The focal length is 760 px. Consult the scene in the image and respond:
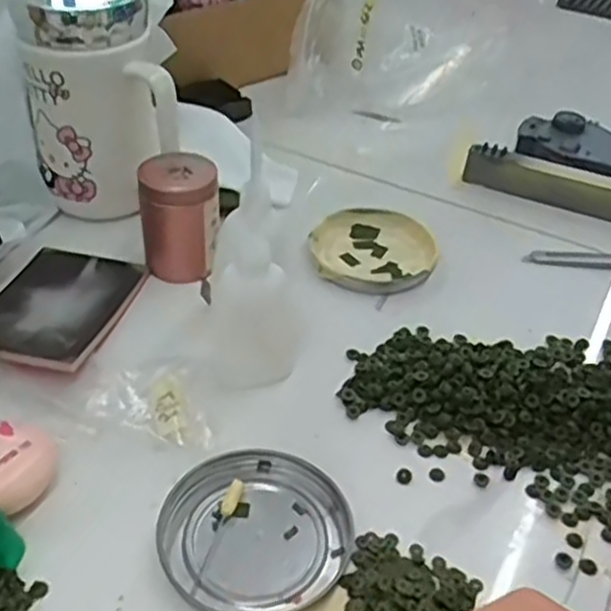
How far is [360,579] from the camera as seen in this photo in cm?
31.0

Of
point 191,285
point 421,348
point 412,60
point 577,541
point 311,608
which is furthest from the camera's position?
point 412,60

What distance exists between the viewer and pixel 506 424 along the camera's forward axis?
369 millimetres

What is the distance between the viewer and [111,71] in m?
0.433

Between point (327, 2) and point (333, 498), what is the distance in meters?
0.442

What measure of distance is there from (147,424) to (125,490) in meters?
0.033

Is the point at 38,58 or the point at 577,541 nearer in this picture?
the point at 577,541

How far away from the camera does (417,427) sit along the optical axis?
0.375 m

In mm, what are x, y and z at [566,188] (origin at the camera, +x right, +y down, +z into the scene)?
(183, -82, 533)

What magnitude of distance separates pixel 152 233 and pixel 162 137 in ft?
0.199

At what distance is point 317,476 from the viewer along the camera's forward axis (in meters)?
0.342

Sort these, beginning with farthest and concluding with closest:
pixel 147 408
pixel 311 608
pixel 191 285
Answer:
pixel 191 285 → pixel 147 408 → pixel 311 608

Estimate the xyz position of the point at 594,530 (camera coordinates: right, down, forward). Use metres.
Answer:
(0.127, 0.099, 0.337)

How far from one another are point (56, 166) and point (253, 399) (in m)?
0.204

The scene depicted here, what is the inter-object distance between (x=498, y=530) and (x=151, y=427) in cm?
16.2

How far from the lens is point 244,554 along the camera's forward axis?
0.320 meters

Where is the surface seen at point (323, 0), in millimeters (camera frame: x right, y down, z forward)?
(15, -250, 624)

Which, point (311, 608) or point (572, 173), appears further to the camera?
point (572, 173)

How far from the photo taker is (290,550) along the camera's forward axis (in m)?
0.322

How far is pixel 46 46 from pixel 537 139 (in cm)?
35.0

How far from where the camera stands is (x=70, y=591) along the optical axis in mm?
303

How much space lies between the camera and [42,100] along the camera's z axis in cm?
44.6

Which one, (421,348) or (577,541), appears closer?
(577,541)
